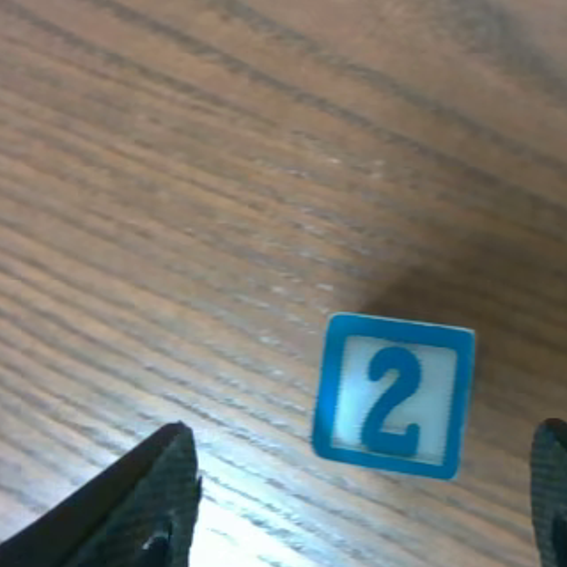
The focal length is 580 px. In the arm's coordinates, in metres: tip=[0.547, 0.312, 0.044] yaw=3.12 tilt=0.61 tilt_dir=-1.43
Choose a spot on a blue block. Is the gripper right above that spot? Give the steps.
Blue block: at (394, 390)
Where the gripper would land: (365, 451)
Gap right in the picture ≈ 0.006 m
Gap up in the picture ≈ 0.011 m
Picture right, in the arm's axes = (cos(yaw), sin(yaw)) = (cos(3.12), sin(3.12)) = (-1.000, 0.022)
Picture up, in the arm's axes = (-sin(yaw), cos(yaw)) = (-0.022, -1.000)
Move = gap right · picture right + gap up · picture up = 0.006 · (-1.000, 0.022) + 0.011 · (-0.022, -1.000) = (-0.006, -0.011) m
Target = tip + move = (0.547, 0.312) + (-0.006, -0.011) = (0.541, 0.301) m
Length of the move = √((-0.006)² + (-0.011)²) = 0.013 m
Lined up (within 0.02 m)? 0.013 < 0.02, so yes
